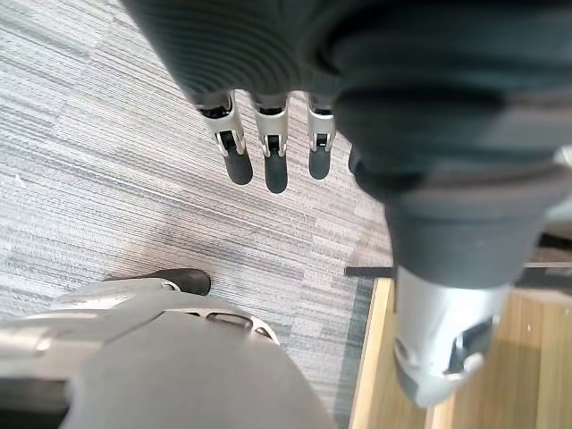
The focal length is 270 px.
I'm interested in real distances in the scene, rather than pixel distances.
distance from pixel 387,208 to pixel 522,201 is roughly 27 mm
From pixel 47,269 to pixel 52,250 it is 31 mm.
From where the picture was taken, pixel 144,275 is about 498 mm away.
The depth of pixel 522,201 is 52 mm.
